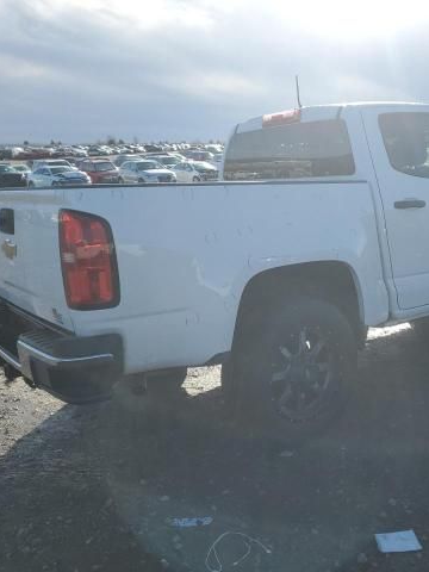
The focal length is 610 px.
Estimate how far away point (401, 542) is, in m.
2.81
